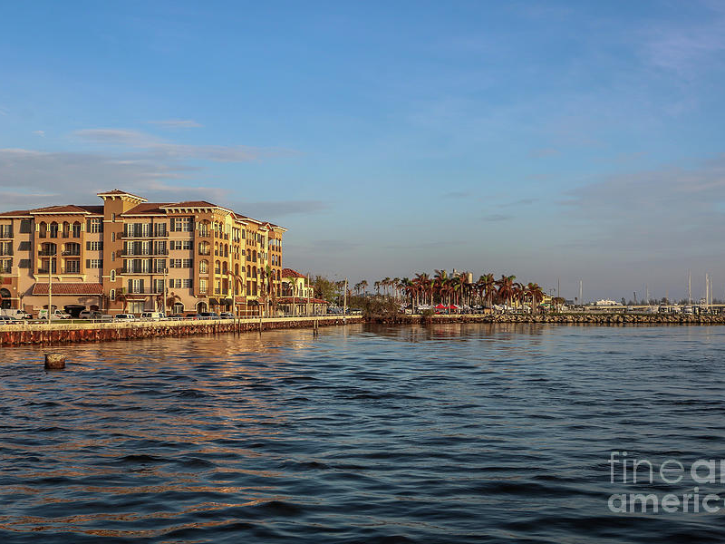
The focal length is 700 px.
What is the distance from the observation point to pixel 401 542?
13.7 metres

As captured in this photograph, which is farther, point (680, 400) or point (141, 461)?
point (680, 400)

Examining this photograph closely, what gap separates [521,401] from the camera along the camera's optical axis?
109 ft

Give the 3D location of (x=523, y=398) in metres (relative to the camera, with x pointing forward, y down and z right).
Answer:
(34.26, 6.21, 7.89)

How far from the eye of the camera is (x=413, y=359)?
196ft

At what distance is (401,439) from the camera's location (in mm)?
23912

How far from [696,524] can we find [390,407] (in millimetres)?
17658

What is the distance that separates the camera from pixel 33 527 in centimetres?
1461

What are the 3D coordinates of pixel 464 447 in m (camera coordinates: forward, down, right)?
(22.56, 5.66, 3.29)

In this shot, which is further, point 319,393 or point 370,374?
point 370,374

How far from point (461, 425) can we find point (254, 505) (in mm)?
12096

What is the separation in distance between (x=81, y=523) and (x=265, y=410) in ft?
51.5

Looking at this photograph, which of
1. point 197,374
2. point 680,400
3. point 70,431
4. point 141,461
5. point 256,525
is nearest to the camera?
point 256,525

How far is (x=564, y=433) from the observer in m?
24.6

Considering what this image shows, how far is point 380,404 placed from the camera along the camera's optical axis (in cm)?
3237

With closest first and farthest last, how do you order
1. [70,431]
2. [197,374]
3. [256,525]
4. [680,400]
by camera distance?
[256,525], [70,431], [680,400], [197,374]

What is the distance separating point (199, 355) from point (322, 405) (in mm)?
31231

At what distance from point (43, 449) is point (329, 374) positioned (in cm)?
2631

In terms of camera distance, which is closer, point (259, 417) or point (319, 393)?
point (259, 417)

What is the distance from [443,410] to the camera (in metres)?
30.5

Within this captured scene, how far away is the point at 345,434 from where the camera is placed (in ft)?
81.2

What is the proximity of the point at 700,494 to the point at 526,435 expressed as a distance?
766cm

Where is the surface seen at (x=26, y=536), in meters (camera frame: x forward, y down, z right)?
(14.05, 5.29, -6.72)
